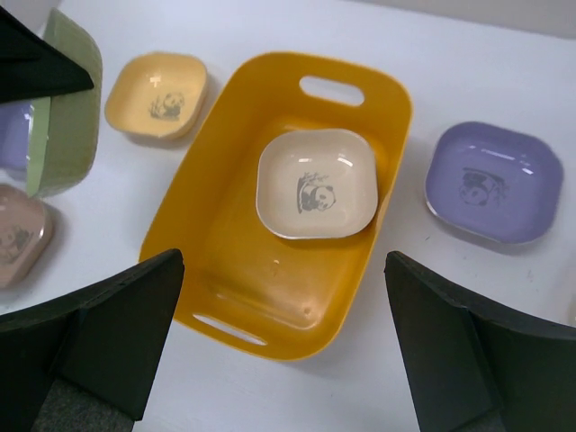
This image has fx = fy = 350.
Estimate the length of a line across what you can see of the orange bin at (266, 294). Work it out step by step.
Actual size ≈ 31.5 cm
Edges: (218, 339), (338, 61)
Apparent size = sqrt((338 - 218)^2 + (339 - 61)^2) = 303 px
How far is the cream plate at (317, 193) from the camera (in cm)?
42.7
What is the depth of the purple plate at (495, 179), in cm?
43.4
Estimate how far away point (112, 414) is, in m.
0.094
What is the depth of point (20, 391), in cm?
6.4
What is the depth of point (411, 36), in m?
0.534
